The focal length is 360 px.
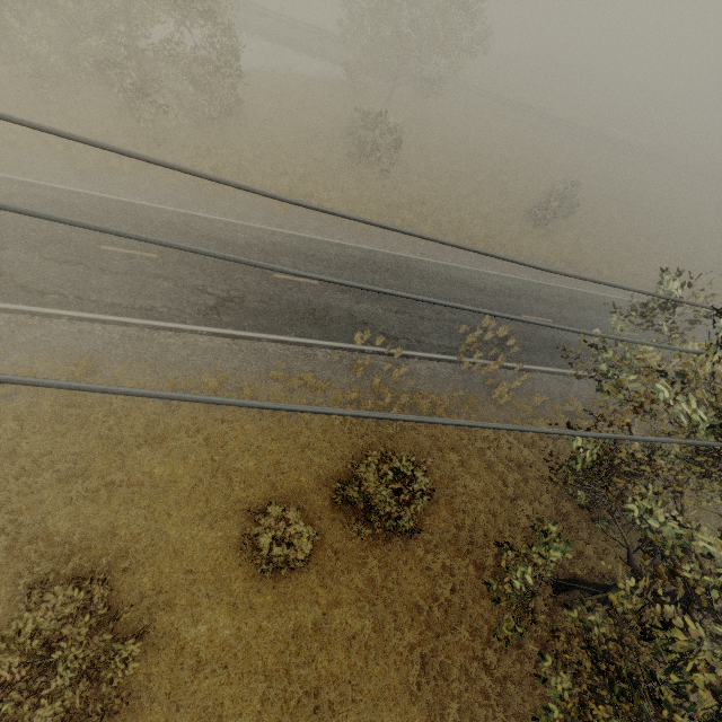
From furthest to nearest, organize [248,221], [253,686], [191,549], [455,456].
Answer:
[248,221] → [455,456] → [191,549] → [253,686]

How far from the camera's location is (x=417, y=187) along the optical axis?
88.0 feet

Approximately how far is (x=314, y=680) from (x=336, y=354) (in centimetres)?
1122

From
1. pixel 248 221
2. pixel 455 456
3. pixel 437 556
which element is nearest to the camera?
pixel 437 556

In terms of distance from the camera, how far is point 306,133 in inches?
1055

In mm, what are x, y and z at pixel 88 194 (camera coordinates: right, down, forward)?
(-13054, -7973, 17297)

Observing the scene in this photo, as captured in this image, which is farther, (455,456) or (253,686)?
(455,456)

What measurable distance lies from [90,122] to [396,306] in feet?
63.4

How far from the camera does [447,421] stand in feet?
12.5

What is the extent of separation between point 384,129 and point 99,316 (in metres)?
21.7

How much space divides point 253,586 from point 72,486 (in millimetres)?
6447

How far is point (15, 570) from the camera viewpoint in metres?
9.74

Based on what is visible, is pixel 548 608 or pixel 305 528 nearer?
pixel 305 528

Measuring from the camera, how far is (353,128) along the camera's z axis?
2664 centimetres

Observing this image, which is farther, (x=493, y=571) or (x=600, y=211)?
(x=600, y=211)

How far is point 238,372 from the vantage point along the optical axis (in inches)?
586

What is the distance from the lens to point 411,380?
680 inches

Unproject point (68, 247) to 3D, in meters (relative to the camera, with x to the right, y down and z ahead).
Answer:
(-12.42, -4.81, 15.32)
